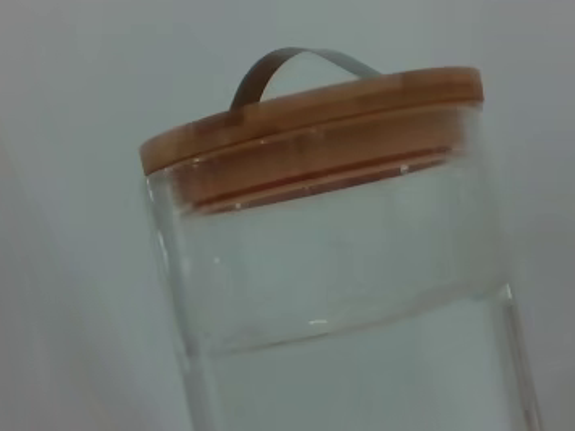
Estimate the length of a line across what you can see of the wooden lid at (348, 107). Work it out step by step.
True size ≈ 14.5 cm
Opposite edges: (140, 150), (481, 80)
Size in the image = √((481 - 140)² + (150 - 80)²) = 348 px
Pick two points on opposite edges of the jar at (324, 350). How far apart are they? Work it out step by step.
True size ≈ 14.4 cm
Opposite edges: (185, 376), (517, 316)
Size in the image = √((517 - 185)² + (376 - 316)²) = 337 px
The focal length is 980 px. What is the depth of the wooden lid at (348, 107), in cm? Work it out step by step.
Distance = focal length × true size / size in the image = 980 × 14.5 / 348 = 40.8 cm
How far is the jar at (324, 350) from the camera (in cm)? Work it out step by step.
Distance = focal length × true size / size in the image = 980 × 14.4 / 337 = 41.9 cm
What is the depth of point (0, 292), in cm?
115.0
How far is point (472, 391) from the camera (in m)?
0.388
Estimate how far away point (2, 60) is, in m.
1.015
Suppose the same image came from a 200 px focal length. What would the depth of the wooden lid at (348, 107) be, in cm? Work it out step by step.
Distance = focal length × true size / size in the image = 200 × 14.5 / 348 = 8.3 cm
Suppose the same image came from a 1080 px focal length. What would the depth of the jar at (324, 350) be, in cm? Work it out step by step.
Distance = focal length × true size / size in the image = 1080 × 14.4 / 337 = 46.1 cm
